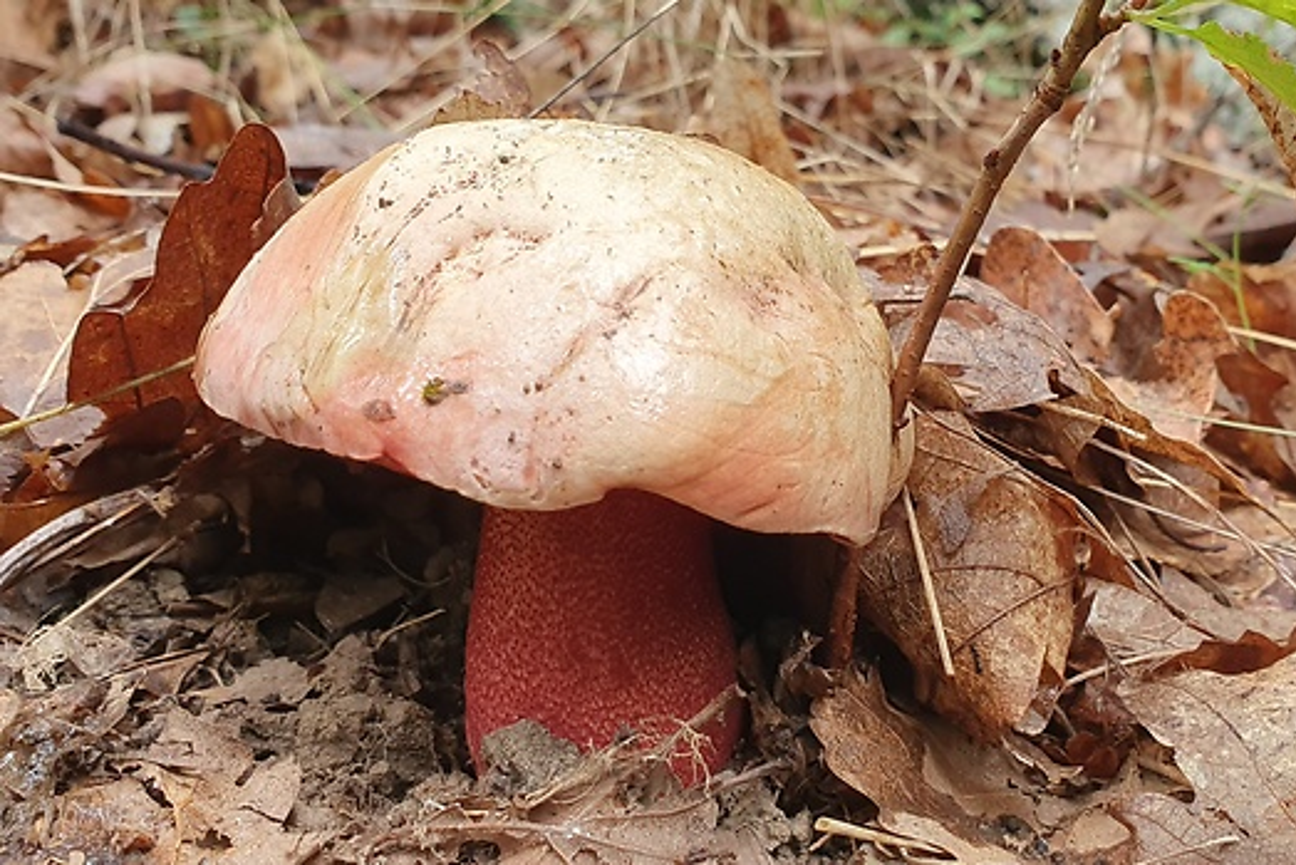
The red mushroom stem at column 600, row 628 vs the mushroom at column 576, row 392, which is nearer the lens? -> The mushroom.
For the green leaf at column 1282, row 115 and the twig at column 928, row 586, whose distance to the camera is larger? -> The twig.
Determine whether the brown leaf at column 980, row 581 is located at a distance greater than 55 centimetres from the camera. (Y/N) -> N.
